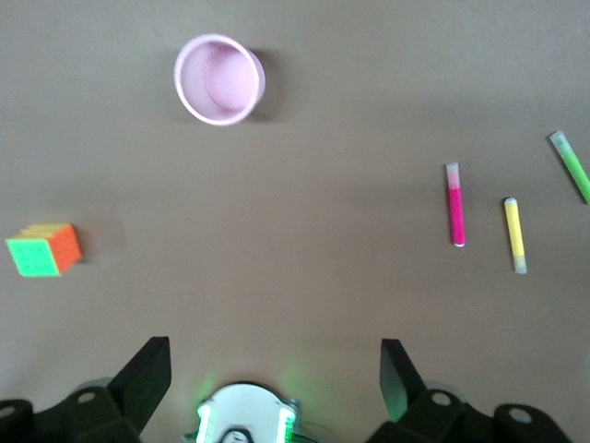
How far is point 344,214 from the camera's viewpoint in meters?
0.54

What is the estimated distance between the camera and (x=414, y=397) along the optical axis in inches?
4.46

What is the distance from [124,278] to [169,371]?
19.55 inches

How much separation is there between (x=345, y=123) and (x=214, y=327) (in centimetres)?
40.9

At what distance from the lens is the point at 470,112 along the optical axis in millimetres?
475

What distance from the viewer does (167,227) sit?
21.82 inches

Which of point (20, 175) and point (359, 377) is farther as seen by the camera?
point (359, 377)

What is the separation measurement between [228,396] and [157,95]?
1.773 ft

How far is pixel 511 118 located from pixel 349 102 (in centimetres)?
21.9

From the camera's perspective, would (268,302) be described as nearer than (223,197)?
No

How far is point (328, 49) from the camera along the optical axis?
1.472 feet

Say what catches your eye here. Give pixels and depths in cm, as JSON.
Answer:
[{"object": "coloured cube", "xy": [41, 252], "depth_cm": 51.0}, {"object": "pink cup", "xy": [219, 80], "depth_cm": 46.1}]

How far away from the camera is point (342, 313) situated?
2.002 ft

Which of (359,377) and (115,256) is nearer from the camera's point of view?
(115,256)

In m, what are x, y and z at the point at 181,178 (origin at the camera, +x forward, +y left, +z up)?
(0.522, 0.170, 0.068)

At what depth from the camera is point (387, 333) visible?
62.6cm

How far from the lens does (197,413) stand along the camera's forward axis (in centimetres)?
72.3

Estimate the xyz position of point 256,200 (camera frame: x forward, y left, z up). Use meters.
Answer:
(0.533, 0.061, 0.037)
